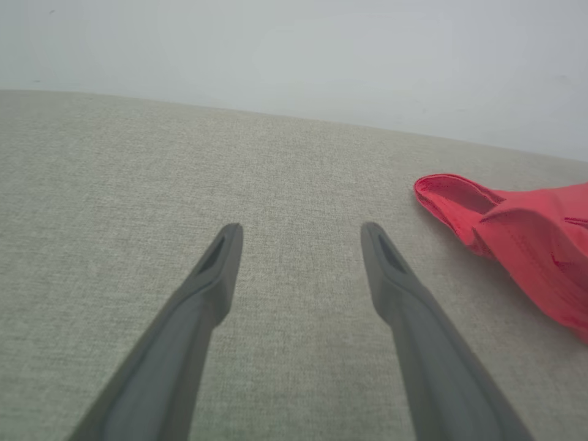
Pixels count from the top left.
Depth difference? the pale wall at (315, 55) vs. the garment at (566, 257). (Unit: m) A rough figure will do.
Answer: 0.33
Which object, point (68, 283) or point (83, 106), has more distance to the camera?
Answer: point (83, 106)
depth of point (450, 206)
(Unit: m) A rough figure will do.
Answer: 0.21
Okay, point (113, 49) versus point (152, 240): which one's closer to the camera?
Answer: point (152, 240)
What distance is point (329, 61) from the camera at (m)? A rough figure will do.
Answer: 0.48
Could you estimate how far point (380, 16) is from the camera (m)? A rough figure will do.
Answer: 0.43
